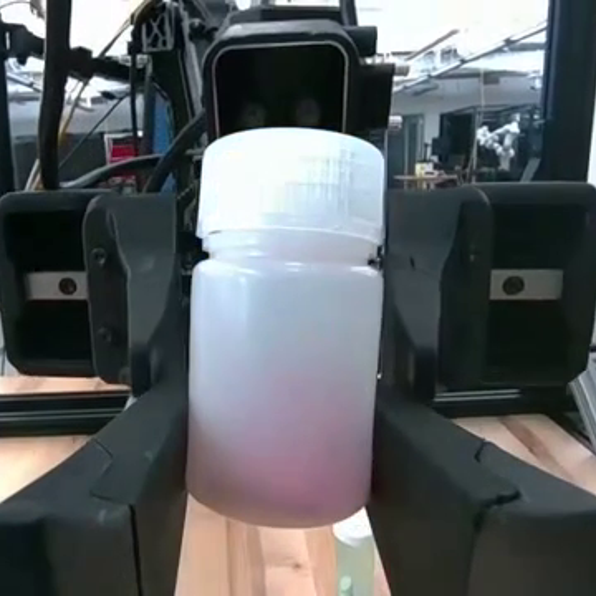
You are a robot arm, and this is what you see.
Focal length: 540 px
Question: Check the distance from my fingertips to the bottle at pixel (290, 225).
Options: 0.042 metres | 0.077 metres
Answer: 0.042 metres

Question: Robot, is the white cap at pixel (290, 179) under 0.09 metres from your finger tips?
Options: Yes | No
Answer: Yes

